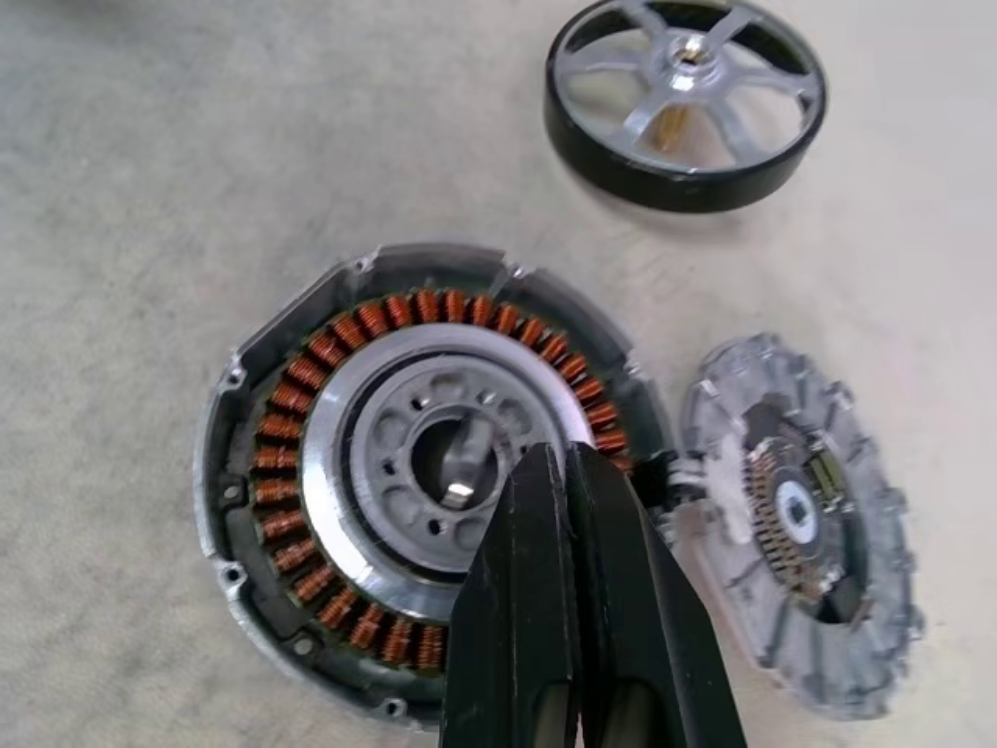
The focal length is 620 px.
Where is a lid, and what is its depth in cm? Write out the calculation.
Pixel: (804, 553)
Opposite edges: (712, 353), (887, 697)
Size in pixels = √((887 - 712)² + (697 - 353)²) = 386 px
True size ≈ 8.2 cm
Distance from the camera = focal length · true size / size in pixels = 620 · 8.2 / 386 = 13.2 cm
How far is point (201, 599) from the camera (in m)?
0.114
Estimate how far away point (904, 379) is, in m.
0.184
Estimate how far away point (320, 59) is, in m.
0.166
